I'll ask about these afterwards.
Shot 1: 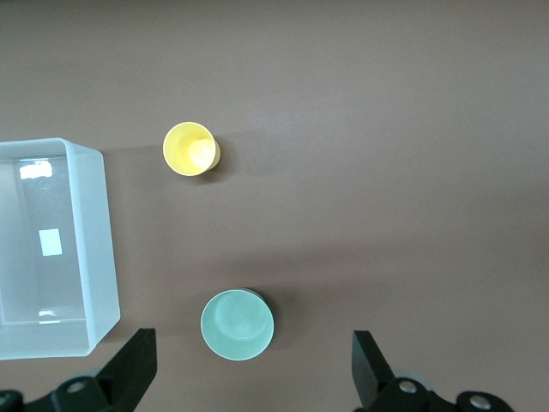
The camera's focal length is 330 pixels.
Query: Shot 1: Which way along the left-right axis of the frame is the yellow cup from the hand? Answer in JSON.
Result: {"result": "left"}
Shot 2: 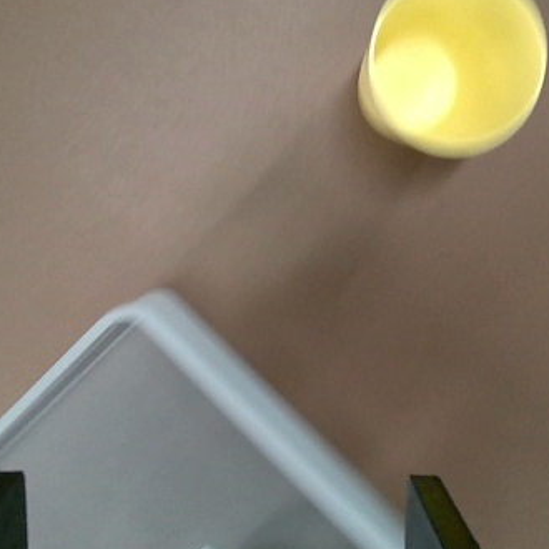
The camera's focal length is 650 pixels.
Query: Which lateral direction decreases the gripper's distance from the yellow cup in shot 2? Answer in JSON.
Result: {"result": "right"}
